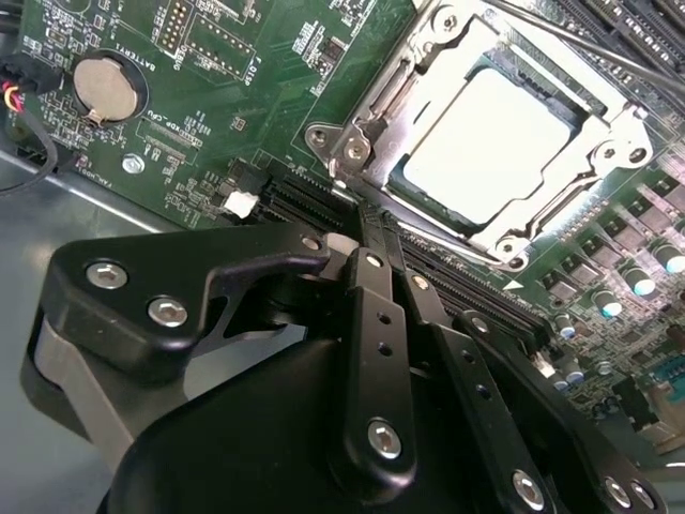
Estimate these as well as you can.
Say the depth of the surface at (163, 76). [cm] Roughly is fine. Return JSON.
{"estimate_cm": 14}

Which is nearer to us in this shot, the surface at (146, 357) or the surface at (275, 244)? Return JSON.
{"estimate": "surface at (146, 357)"}

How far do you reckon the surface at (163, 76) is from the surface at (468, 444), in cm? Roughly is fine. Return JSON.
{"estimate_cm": 14}

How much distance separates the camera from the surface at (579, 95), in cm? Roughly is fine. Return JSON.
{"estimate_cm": 13}

